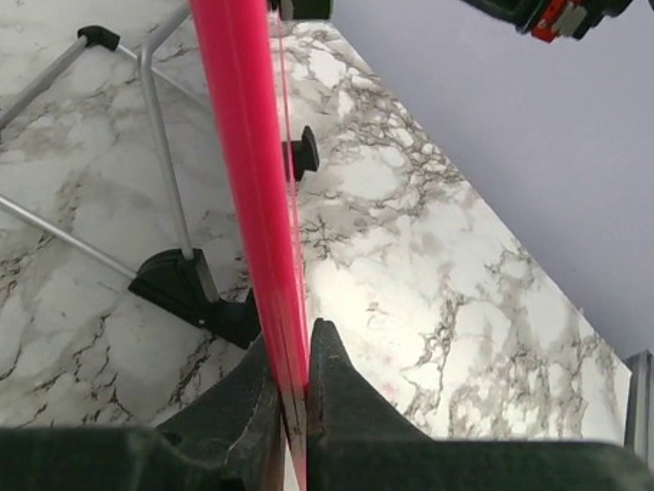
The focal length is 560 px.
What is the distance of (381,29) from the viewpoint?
58.5cm

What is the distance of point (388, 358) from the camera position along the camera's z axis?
1.201ft

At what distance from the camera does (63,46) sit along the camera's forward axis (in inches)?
13.21

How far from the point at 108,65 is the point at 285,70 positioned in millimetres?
161

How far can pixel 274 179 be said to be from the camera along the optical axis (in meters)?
0.070

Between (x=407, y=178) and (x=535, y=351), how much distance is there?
0.619 feet

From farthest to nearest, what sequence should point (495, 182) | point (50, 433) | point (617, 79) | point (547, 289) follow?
point (495, 182) → point (547, 289) → point (617, 79) → point (50, 433)

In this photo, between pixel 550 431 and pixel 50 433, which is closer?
pixel 50 433

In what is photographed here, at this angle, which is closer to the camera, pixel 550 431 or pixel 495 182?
pixel 550 431

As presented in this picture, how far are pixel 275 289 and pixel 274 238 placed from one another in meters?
0.011

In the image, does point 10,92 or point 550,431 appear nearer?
point 10,92

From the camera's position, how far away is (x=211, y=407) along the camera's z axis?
0.289ft

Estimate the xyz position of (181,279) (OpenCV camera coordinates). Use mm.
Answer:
(-71, 17, 273)

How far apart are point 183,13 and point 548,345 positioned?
1.354 feet

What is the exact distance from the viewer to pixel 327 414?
0.085m

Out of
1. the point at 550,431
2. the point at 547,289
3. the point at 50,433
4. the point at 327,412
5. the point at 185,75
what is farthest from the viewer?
the point at 547,289

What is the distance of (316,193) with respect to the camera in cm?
41.1

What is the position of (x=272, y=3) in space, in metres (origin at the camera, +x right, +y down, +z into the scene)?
(-0.018, -0.079, 0.186)

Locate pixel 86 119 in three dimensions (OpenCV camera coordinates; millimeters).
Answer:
(-136, -71, 317)

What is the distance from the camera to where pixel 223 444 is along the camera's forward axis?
70 millimetres

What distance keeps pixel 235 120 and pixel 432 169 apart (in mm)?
496

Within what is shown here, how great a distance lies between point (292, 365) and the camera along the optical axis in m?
0.099

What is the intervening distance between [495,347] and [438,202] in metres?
0.142
